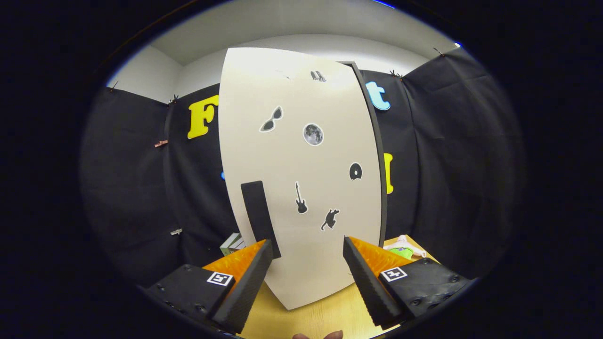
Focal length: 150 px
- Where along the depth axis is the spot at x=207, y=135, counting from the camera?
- Maybe 82.1 cm.
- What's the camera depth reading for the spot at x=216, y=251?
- Its depth is about 83.7 cm.
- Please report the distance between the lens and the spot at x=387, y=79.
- The spot at x=387, y=79 sits about 90.5 cm away.
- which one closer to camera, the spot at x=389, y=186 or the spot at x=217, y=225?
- Pretty sure it's the spot at x=217, y=225.
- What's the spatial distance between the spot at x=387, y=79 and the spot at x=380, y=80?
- I get 9.0 cm.
